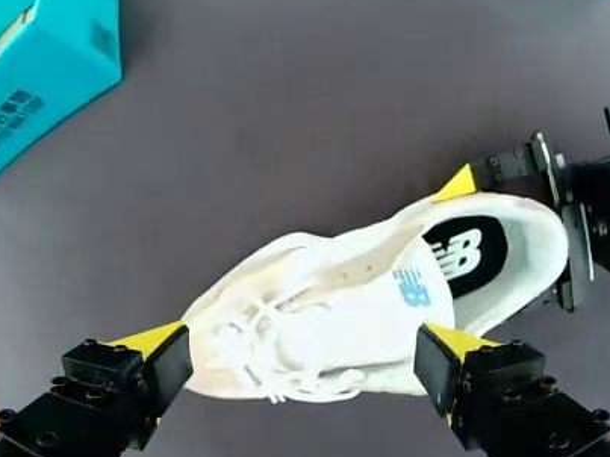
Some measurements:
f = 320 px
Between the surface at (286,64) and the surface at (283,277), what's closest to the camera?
The surface at (283,277).
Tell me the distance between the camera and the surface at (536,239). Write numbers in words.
Fifteen centimetres.
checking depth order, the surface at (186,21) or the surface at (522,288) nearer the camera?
The surface at (522,288).
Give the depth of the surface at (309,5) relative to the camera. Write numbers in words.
Twenty-five centimetres.
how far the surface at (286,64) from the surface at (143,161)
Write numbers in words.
Sixteen centimetres.
